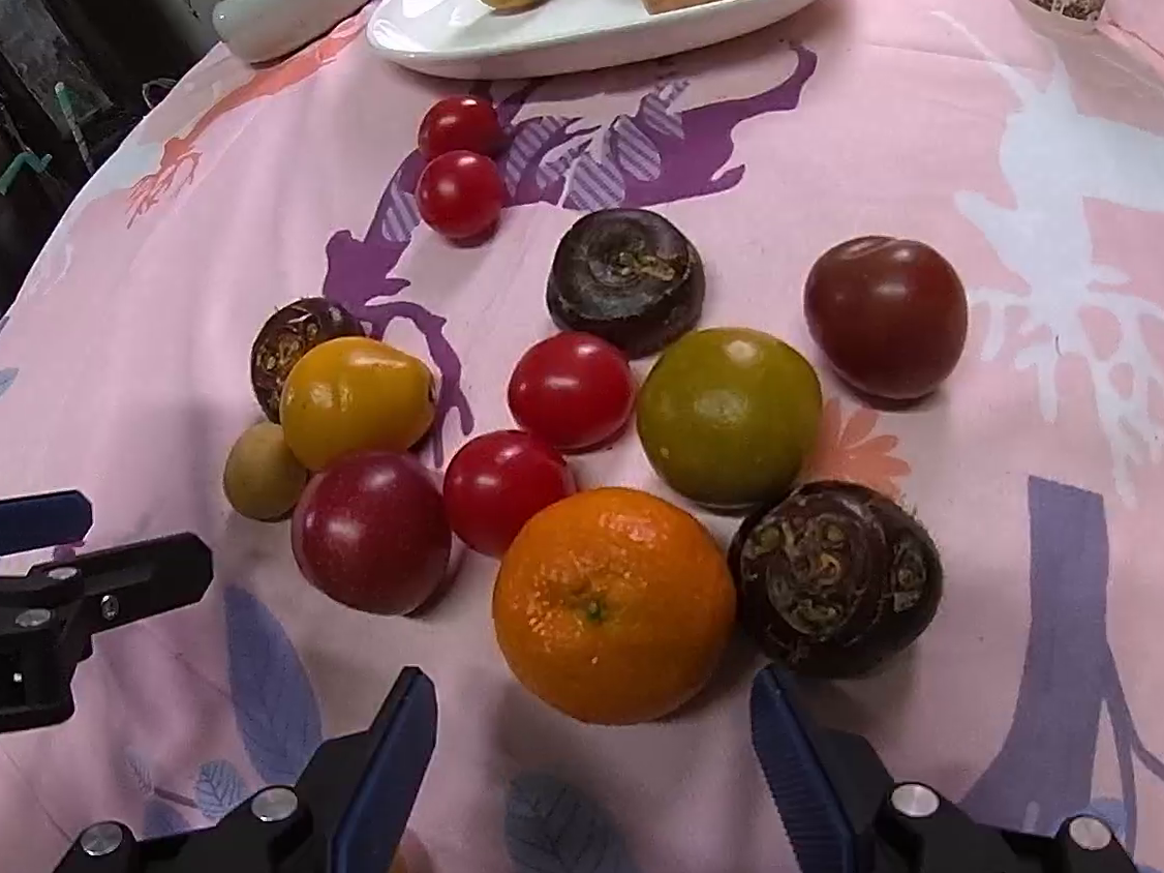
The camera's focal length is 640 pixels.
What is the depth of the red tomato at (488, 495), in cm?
14.0
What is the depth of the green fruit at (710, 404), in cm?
13.3
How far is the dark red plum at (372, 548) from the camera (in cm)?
14.4
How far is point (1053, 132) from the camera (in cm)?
15.8
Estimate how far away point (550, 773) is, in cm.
13.5
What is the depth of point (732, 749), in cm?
12.7
